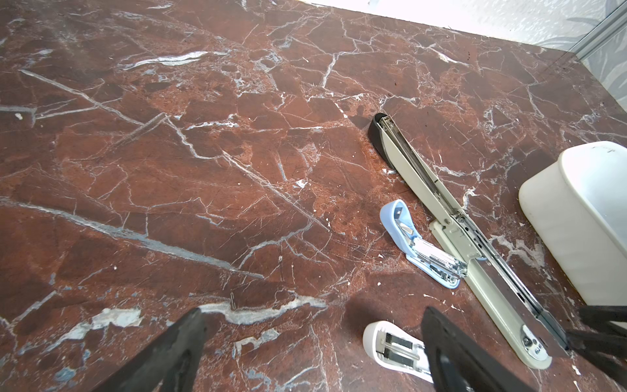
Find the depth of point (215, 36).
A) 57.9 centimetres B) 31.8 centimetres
B
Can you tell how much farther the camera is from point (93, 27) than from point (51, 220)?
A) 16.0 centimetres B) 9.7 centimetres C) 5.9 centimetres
B
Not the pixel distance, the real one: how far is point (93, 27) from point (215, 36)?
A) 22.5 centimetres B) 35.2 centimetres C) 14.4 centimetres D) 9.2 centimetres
C
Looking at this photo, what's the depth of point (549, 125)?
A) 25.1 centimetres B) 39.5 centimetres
B
